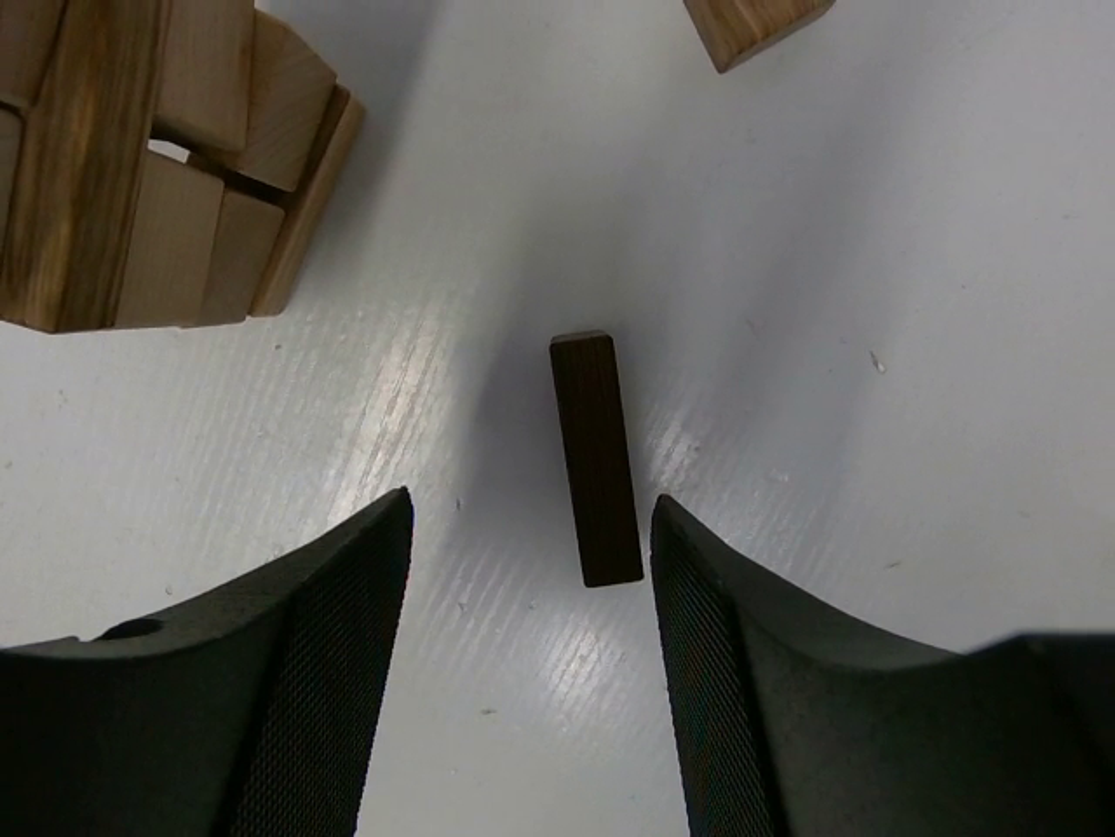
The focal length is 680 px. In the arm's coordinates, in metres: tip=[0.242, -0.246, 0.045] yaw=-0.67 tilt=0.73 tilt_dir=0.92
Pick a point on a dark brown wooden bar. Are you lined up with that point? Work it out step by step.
Dark brown wooden bar: at (596, 457)
Going straight down, the gripper lands at: (536, 465)
Gap right in the picture ≈ 0.015 m
Gap up in the picture ≈ 0.008 m
Picture right, in the arm's axes = (cos(yaw), sin(yaw)) = (cos(-0.67), sin(-0.67)) = (0.784, -0.621)
Picture up, in the arm's axes = (-sin(yaw), cos(yaw)) = (0.621, 0.784)
Move = gap right · picture right + gap up · picture up = 0.015 · (0.784, -0.621) + 0.008 · (0.621, 0.784) = (0.017, -0.003) m
Target = tip + move = (0.242, -0.246) + (0.017, -0.003) = (0.259, -0.249) m
Length of the move = √(0.017² + (-0.003)²) = 0.017 m
Lined up (within 0.02 m)? 0.017 < 0.02, so yes
